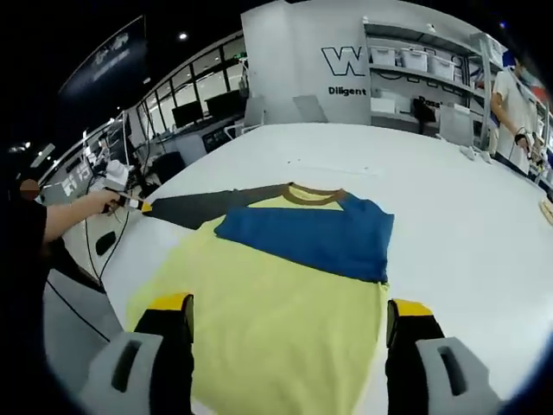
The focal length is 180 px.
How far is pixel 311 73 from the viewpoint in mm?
1969

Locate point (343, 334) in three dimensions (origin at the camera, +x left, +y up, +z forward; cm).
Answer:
(-6.4, -13.2, 16.7)

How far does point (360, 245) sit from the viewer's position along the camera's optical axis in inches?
10.01

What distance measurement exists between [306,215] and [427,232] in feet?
0.748

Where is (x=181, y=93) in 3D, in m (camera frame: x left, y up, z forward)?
(2.712, 3.152, 3.288)

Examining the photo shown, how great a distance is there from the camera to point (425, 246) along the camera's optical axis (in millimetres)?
232

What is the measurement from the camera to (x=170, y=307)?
0.076 meters

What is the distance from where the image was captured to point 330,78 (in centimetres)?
193.7

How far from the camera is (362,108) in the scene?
6.698 feet

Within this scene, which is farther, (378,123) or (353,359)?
(378,123)

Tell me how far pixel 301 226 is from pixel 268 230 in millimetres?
57

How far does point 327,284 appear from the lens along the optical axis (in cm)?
22.1

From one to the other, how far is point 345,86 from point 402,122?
97.9 cm

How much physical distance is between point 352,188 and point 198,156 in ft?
7.343

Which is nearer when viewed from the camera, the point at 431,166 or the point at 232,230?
the point at 232,230

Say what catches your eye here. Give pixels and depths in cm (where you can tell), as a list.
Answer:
- white table (448, 216)
- person (513, 104)
- brown collar (311, 194): 37.7 cm
- sleeve (199, 207): 40.8 cm
- long-sleeved shirt (285, 328): 18.3 cm
- blue chest panel (311, 233): 28.9 cm

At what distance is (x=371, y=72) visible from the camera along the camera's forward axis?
1648 mm
